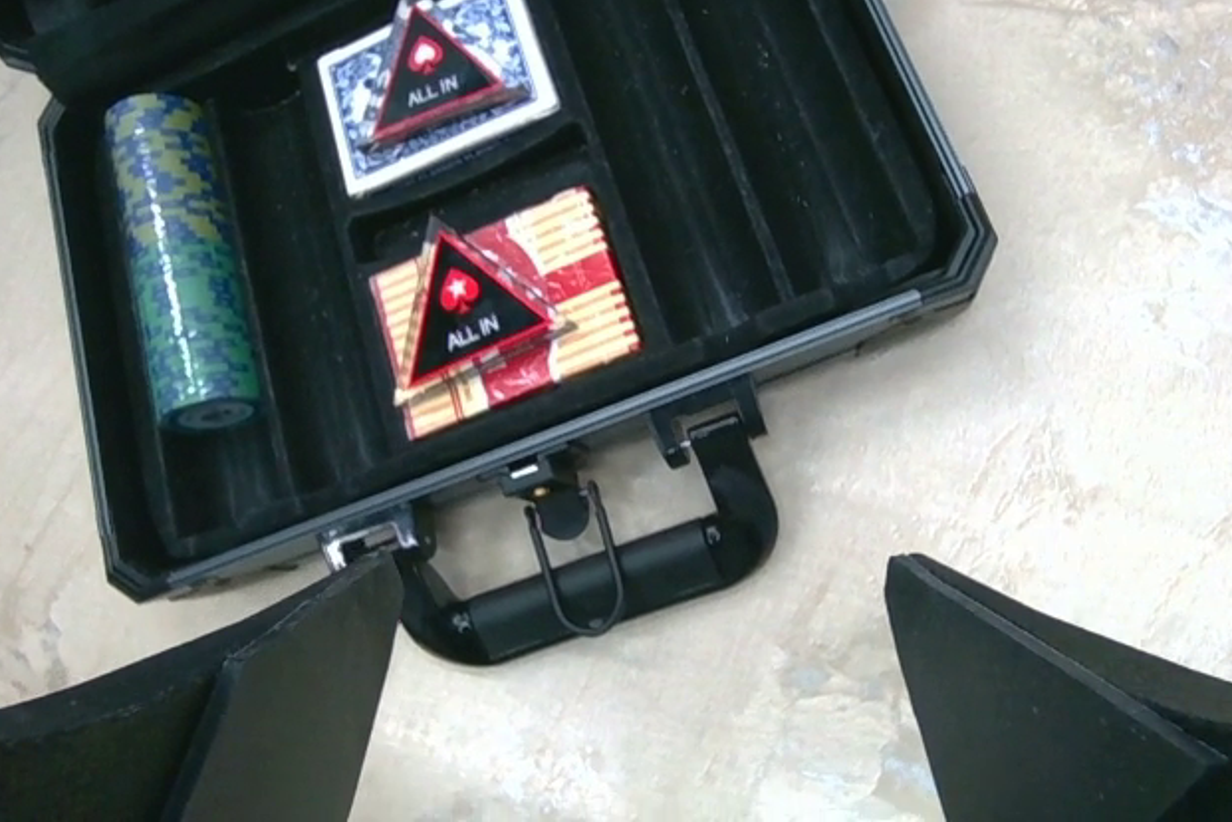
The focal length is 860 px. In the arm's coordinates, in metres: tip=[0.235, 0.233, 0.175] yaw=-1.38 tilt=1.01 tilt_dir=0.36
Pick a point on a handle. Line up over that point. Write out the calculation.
Handle: pixel (701, 554)
Spot straight below the gripper: (762, 571)
Gap right in the image ≈ -0.018 m
Gap up in the image ≈ 0.005 m
Image right, in the arm's axes = (cos(yaw), sin(yaw)) = (cos(-1.38), sin(-1.38)) = (0.190, -0.982)
Image up, in the arm's axes = (-sin(yaw), cos(yaw)) = (0.982, 0.190)
Move = gap right · image right + gap up · image up = -0.018 · (0.190, -0.982) + 0.005 · (0.982, 0.190) = (0.001, 0.019) m
Goal = tip + move = (0.235, 0.233) + (0.001, 0.019) = (0.236, 0.252) m
Length of the move = √(0.001² + 0.019²) = 0.019 m
Lined up to begin with (within 0.02 m)? 0.019 < 0.02, so yes
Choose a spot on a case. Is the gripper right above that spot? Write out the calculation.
Case: pixel (742, 128)
Spot straight below the gripper: (762, 571)
Gap right in the image ≈ -0.001 m
Gap up in the image ≈ 0.160 m
Image right, in the arm's axes = (cos(yaw), sin(yaw)) = (cos(-1.38), sin(-1.38)) = (0.190, -0.982)
Image up, in the arm's axes = (-sin(yaw), cos(yaw)) = (0.982, 0.190)
Move = gap right · image right + gap up · image up = -0.001 · (0.190, -0.982) + 0.160 · (0.982, 0.190) = (0.157, 0.031) m
Goal = tip + move = (0.235, 0.233) + (0.157, 0.031) = (0.392, 0.264) m
Length of the move = √(0.157² + 0.031²) = 0.160 m
Lined up (within 0.02 m)? 0.160 ≥ 0.02, so no
